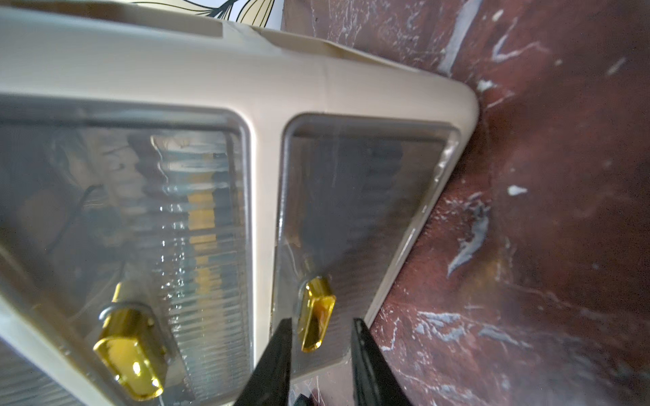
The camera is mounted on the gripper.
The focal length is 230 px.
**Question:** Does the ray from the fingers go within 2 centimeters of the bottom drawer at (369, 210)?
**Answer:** nope

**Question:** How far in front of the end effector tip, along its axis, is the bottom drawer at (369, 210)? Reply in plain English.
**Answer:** Approximately 2.1 centimeters.

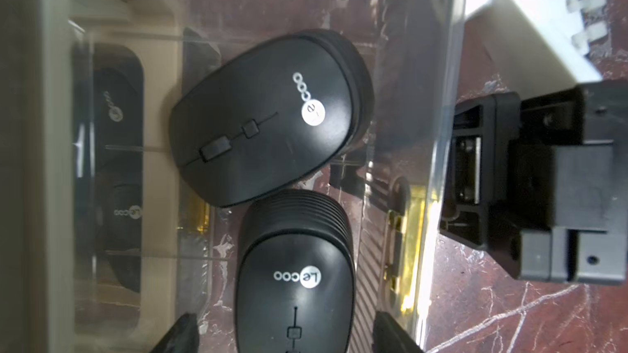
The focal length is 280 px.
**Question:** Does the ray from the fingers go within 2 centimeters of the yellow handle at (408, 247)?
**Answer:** nope

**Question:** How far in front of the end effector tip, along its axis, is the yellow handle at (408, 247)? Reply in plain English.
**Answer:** Approximately 1.9 centimeters.

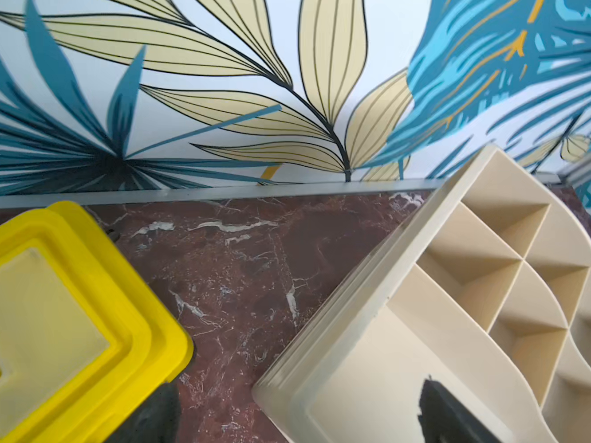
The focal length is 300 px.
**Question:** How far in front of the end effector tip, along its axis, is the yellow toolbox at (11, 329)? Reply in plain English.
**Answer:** Approximately 8.5 centimeters.

